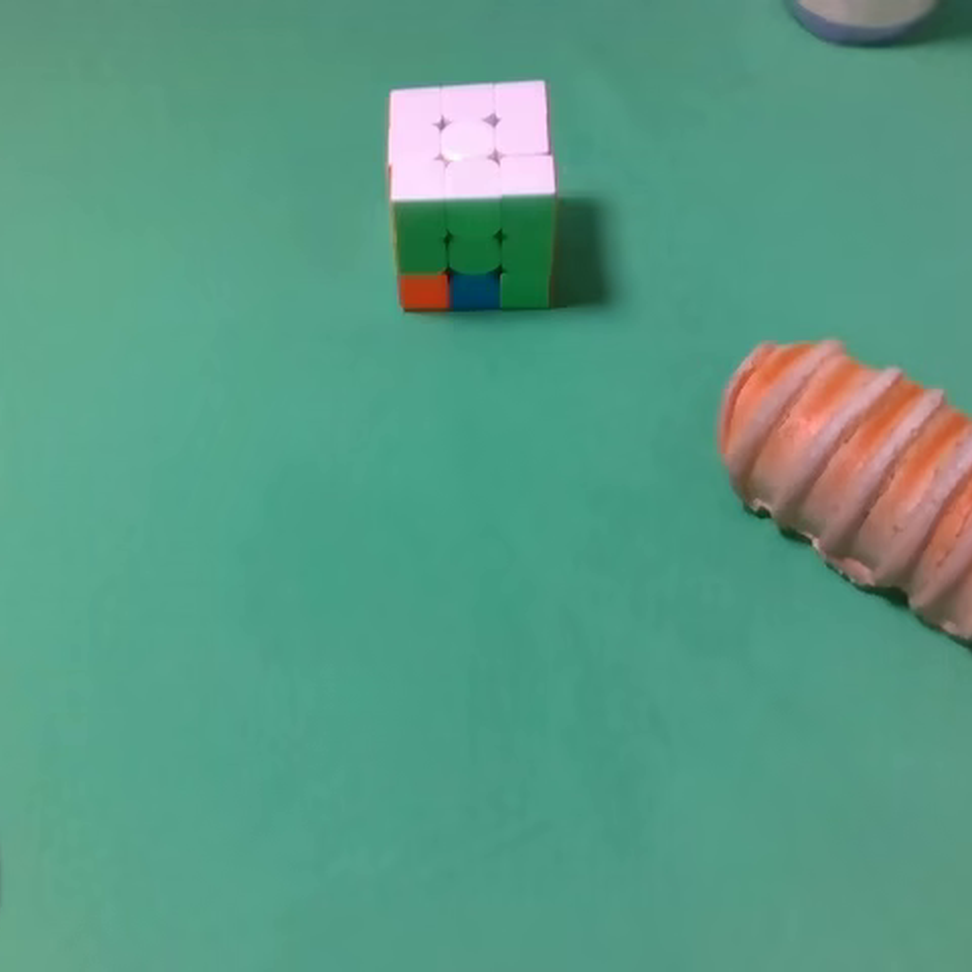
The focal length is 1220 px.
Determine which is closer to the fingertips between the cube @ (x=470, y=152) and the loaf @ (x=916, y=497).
the loaf
